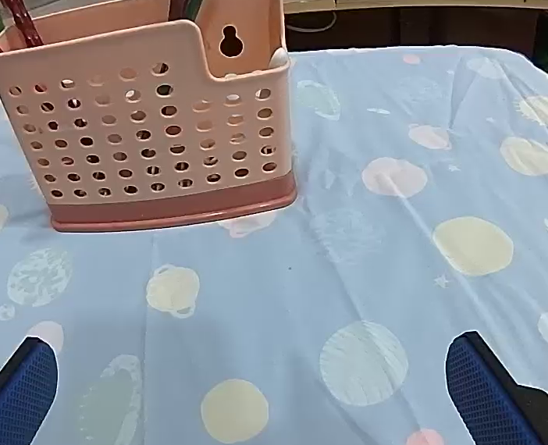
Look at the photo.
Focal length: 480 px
1. what depth is the pink perforated utensil holder at pixel [145, 124] at
A) 28.0 cm B) 15.0 cm
A
2. Give me the range from the camera to the spot at pixel [351, 304].
A) 27.2 cm B) 18.7 cm
A
3. Depth of the blue dotted cloth at pixel [329, 307] from the viewer?
A) 15.1 cm B) 49.2 cm C) 27.2 cm D) 8.3 cm
C
4. Distance from camera: which is greater, the spot at pixel [139, 161] or the spot at pixel [159, 42]?
A) the spot at pixel [139, 161] B) the spot at pixel [159, 42]
A
5. Please tell me the depth of the spot at pixel [149, 275] as seen from the camera.
A) 44.3 cm B) 20.2 cm C) 29.9 cm
C
6. Tell me if the spot at pixel [334, 37] is nearer to the camera than 100 cm.
A) No B) Yes
B
7. Kindly provide the distance between the blue dotted cloth at pixel [329, 307] and the pink perforated utensil holder at pixel [145, 124].
A) 15.3 cm B) 4.6 cm C) 6.8 cm D) 10.2 cm
A
